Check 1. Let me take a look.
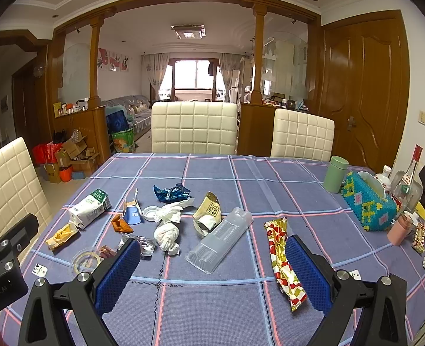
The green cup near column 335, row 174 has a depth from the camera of 0.492 meters.
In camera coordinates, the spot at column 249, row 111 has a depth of 1.989 meters.
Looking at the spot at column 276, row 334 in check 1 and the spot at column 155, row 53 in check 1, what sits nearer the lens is the spot at column 276, row 334 in check 1.
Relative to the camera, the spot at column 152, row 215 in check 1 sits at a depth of 0.381 meters.
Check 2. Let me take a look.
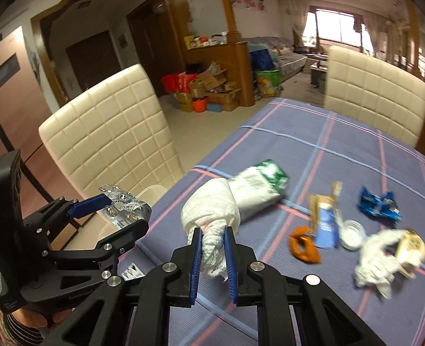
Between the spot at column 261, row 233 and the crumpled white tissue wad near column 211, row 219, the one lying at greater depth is the spot at column 261, row 233.
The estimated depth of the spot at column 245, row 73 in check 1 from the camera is 4.532 meters.
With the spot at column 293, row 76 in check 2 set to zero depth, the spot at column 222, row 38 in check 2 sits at -1.321 meters.
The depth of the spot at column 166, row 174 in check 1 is 0.569 meters.
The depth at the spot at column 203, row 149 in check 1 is 0.853 meters.
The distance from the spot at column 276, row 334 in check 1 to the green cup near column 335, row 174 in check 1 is 0.505 meters.
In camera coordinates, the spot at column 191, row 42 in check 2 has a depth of 2.105 meters.
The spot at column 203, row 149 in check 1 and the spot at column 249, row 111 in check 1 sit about 1.369 meters from each other.
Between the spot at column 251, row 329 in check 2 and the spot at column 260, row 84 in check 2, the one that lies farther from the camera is the spot at column 260, row 84 in check 2.
